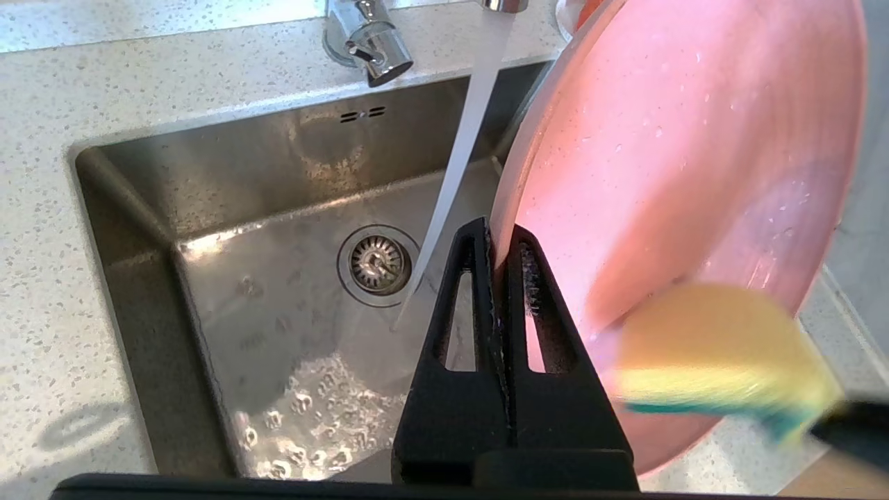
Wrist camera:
Q: If a fog effect that thickens with distance were added to this image, which of the chrome faucet or the round drain would look more washed out?
A: the round drain
Q: Suppose someone insists the chrome faucet is not farther from the camera than the round drain. Are they wrong or right?
A: right
